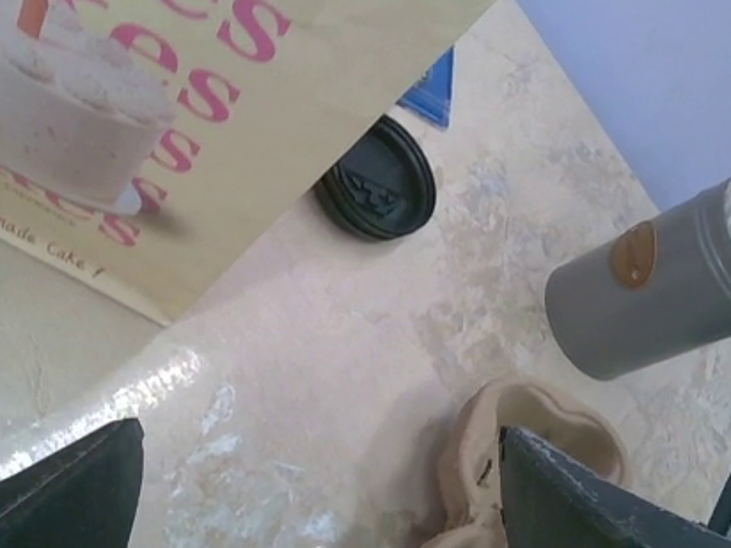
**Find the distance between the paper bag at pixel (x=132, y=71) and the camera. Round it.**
23 centimetres

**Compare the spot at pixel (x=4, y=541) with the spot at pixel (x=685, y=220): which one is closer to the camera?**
the spot at pixel (x=4, y=541)

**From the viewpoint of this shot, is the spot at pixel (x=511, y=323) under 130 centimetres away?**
yes

